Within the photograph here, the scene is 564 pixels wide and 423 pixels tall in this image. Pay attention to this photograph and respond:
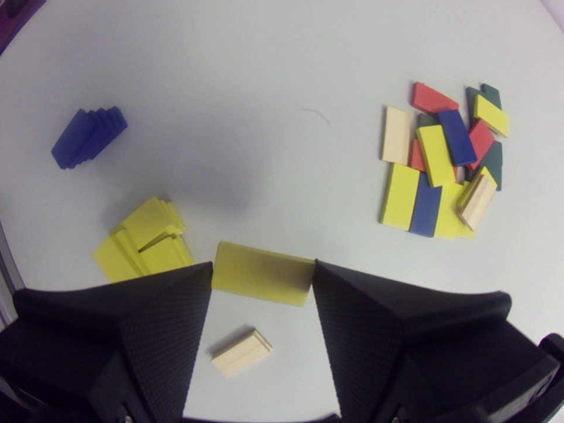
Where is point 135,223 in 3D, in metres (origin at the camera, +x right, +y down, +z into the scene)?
(-0.089, 0.008, 0.148)

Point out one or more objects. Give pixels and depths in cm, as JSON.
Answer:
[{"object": "flat yellow brick", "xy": [261, 282], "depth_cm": 13.5}]

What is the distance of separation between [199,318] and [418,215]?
0.488ft

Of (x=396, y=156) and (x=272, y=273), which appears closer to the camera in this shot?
(x=272, y=273)

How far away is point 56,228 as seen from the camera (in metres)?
0.171

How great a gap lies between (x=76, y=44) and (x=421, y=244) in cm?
36.0

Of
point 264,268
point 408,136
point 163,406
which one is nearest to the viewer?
point 163,406

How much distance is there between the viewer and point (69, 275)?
17.0cm

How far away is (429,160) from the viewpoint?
0.161 meters

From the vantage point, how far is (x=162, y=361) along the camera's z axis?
74mm

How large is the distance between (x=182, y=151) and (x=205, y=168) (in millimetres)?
21

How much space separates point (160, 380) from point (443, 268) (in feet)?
0.626

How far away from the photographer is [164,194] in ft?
0.562

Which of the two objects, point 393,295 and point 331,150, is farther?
point 331,150

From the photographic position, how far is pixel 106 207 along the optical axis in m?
0.171

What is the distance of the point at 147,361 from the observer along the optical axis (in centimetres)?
6.3

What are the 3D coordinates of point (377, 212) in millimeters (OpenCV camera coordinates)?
(64, 1, 172)

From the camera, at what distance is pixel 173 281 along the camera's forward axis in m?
0.090
